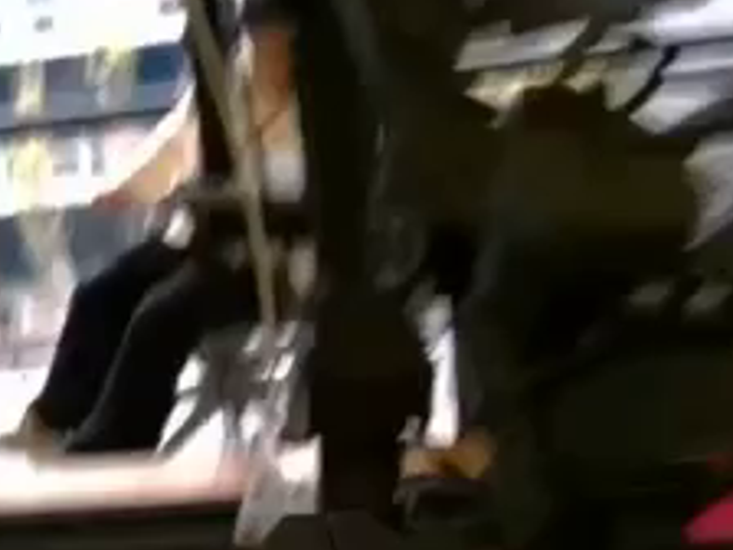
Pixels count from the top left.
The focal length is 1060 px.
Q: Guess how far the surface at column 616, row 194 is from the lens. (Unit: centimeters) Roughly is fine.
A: I'd say 36 cm.
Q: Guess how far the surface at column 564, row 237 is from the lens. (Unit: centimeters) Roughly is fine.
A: I'd say 35 cm.
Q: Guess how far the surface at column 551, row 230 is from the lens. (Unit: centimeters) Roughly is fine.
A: I'd say 35 cm.
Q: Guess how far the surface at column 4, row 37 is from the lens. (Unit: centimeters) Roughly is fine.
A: I'd say 301 cm.
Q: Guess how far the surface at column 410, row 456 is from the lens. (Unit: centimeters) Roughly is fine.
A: I'd say 65 cm.
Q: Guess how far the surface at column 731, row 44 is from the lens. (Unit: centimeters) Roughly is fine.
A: I'd say 327 cm.
